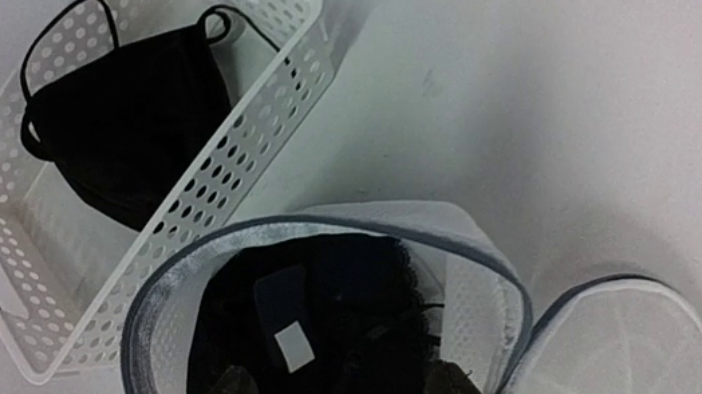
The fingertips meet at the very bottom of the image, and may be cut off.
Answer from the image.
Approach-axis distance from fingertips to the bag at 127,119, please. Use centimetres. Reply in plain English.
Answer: The fingertips would come level with the bag at 127,119 after a forward move of 20.9 centimetres.
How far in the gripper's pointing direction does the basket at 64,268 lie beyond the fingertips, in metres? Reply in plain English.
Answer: Ignoring sideways offset, the basket at 64,268 is ahead of the fingertips along the gripper's axis by 0.190 metres.
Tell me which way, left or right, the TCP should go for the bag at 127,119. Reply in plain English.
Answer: Measured against the claw, the bag at 127,119 lies left.
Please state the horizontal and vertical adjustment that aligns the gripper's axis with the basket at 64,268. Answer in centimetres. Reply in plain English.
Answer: The sideways and vertical offset from the gripper's axis to the basket at 64,268 is 22.7 centimetres to the left and 13.9 centimetres down.
